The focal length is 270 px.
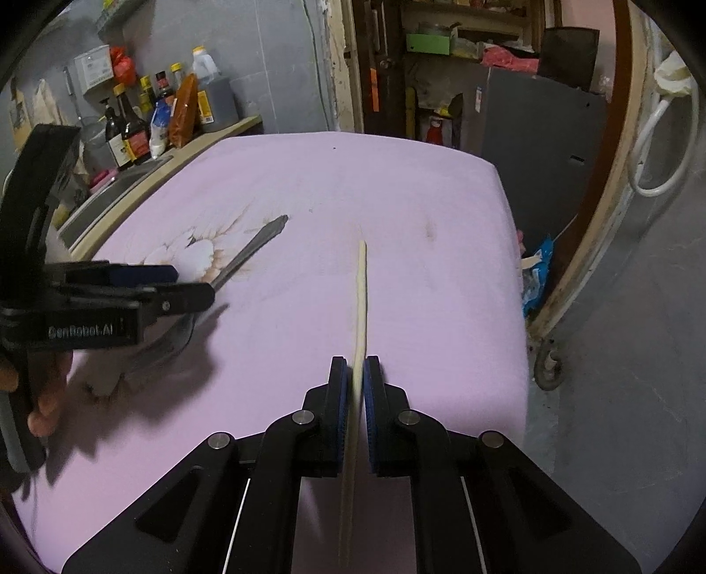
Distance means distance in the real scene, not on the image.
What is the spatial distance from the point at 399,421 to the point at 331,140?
358mm

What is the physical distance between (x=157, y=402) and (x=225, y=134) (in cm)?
58.2

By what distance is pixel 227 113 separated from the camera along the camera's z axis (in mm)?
511

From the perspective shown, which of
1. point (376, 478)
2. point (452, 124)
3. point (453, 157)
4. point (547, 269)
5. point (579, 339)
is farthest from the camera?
point (452, 124)

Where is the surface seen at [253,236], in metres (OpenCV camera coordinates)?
(-0.082, -0.050, 0.216)

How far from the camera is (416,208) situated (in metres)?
0.216

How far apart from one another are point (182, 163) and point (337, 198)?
0.395m

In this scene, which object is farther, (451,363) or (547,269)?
(547,269)

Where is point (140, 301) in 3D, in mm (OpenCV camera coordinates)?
(-110, 4, 111)

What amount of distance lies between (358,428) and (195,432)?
0.295 feet

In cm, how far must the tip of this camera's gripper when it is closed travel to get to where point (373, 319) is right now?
3.4

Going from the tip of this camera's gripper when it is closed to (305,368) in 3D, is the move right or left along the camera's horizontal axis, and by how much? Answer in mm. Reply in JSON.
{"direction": "left", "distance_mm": 24}

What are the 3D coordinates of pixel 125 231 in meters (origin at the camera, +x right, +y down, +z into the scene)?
(-0.311, -0.088, 0.272)

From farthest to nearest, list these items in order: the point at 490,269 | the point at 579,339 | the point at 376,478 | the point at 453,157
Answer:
the point at 579,339, the point at 453,157, the point at 490,269, the point at 376,478

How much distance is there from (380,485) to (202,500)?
0.267ft

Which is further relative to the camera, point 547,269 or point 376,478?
point 547,269

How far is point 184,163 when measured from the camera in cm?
41.2

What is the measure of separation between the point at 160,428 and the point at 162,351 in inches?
2.20

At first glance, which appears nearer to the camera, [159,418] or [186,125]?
[159,418]

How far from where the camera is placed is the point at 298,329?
0.153 meters

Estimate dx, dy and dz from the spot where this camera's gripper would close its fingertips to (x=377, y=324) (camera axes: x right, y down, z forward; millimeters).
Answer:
(14, -20, 20)

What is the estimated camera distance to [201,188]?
29.6cm

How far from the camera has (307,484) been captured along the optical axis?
0.323ft

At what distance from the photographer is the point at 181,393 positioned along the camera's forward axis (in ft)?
0.431

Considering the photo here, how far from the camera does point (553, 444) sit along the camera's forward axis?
0.637m

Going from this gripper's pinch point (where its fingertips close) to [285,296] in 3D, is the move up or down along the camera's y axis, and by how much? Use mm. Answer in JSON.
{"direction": "up", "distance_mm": 36}

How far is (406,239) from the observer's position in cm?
19.2
